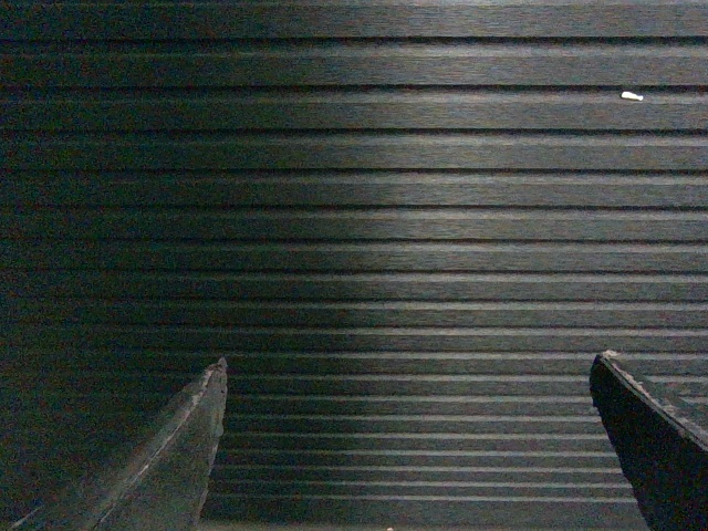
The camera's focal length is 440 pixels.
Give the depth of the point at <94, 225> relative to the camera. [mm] Somewhere near 278 millimeters.
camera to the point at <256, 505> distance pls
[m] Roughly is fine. Close to 0.42 meters.
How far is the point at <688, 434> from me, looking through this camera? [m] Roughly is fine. 0.07 meters.
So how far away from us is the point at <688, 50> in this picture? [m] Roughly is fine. About 0.23 meters.
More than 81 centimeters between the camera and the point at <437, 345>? no
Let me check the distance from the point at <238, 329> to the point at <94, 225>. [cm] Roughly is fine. About 11 centimeters, straight-line.
